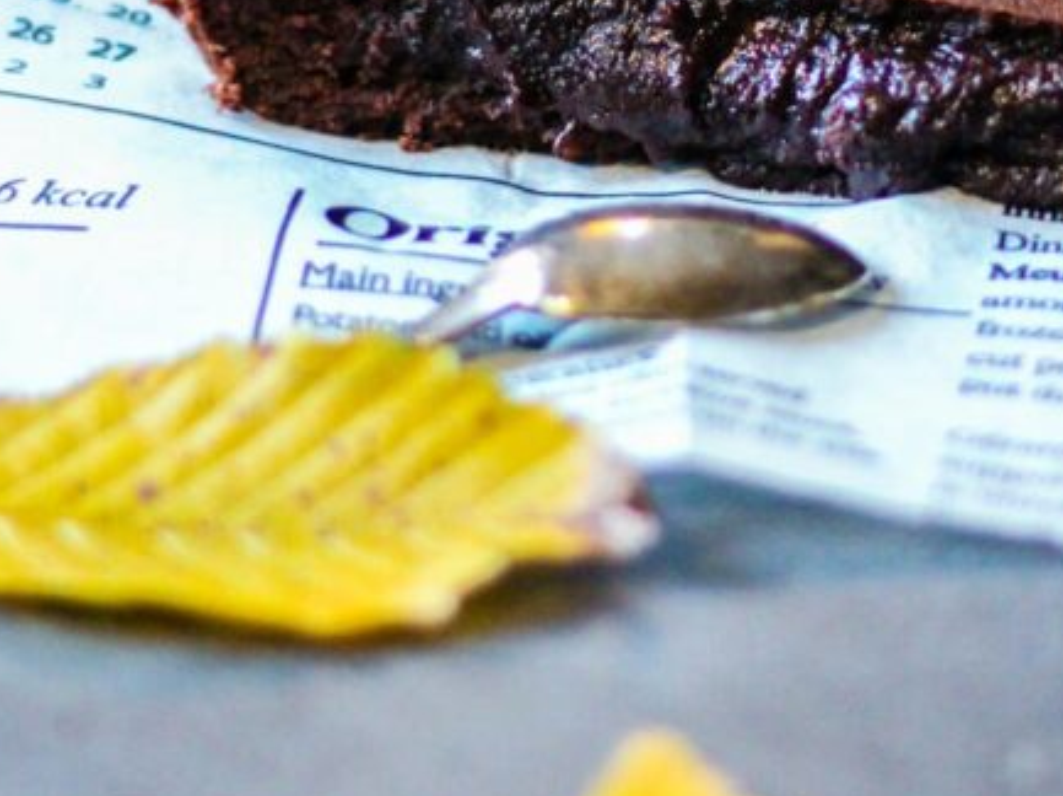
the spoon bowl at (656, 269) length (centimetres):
4.2
